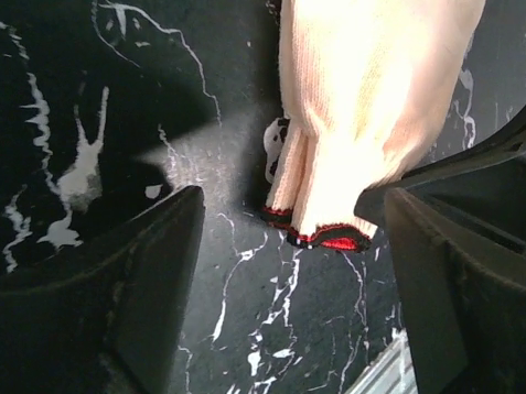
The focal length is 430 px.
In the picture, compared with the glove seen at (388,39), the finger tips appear lower.
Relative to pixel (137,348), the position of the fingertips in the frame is higher.
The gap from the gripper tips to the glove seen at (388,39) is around 90 mm.
